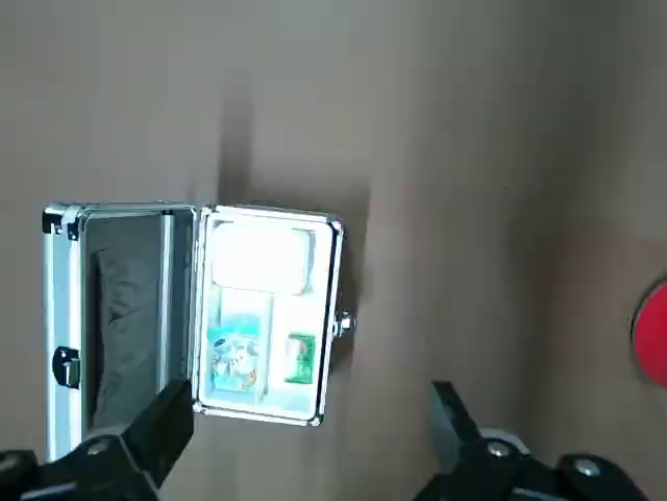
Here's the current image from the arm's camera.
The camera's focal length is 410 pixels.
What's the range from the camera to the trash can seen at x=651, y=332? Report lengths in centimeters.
54.6cm or so.
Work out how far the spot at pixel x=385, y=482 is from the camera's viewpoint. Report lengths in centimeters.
I'd say 62.5cm.
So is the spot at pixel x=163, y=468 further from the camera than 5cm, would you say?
yep
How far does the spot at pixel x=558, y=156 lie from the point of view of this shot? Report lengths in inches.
The spot at pixel x=558, y=156 sits about 21.3in away.
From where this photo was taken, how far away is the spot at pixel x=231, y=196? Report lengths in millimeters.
It's about 567mm away.
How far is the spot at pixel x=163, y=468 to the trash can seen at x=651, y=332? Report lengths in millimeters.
Approximately 646mm.
